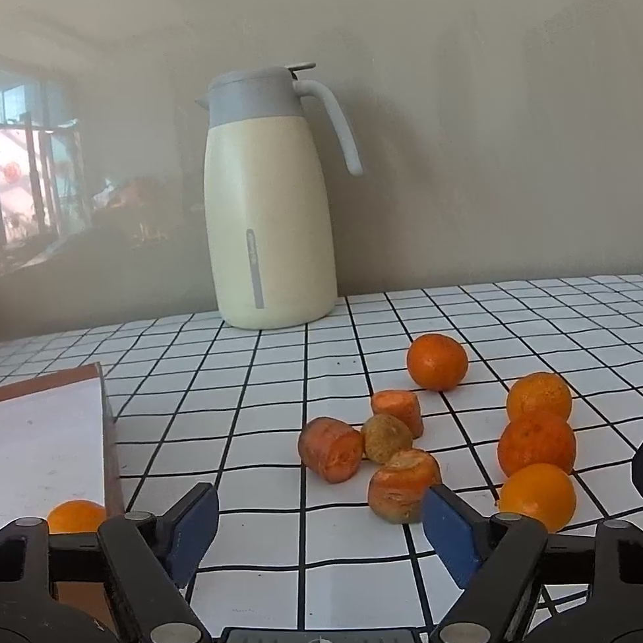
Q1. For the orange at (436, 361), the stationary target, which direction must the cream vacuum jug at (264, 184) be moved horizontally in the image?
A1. right

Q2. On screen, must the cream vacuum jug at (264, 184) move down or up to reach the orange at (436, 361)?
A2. down

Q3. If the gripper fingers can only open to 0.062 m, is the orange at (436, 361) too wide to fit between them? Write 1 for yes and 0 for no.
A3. 0

